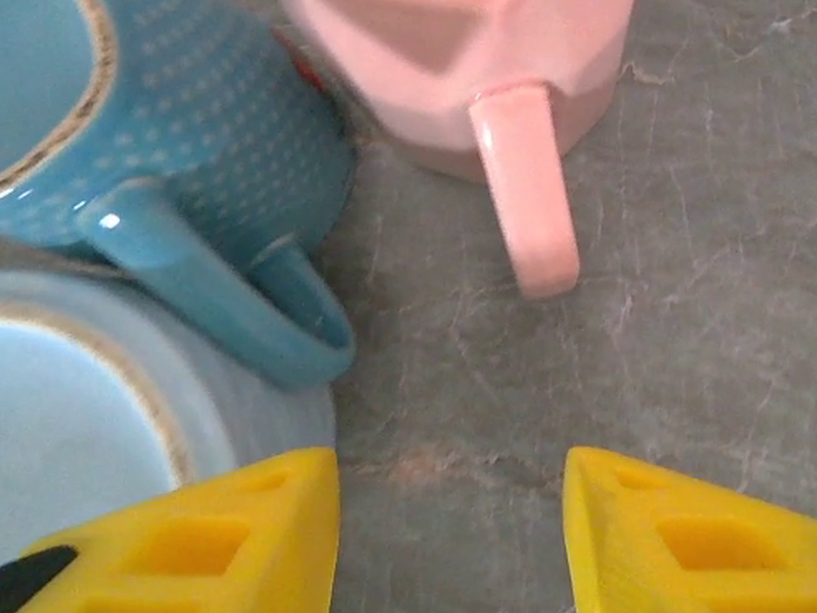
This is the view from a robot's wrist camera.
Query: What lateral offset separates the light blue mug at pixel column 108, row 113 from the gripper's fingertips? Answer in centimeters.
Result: left: 5.9 centimetres
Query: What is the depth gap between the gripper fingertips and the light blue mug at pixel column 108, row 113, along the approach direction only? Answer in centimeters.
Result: 4.1 centimetres
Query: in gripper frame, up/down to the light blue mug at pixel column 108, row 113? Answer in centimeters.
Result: up: 4.2 centimetres
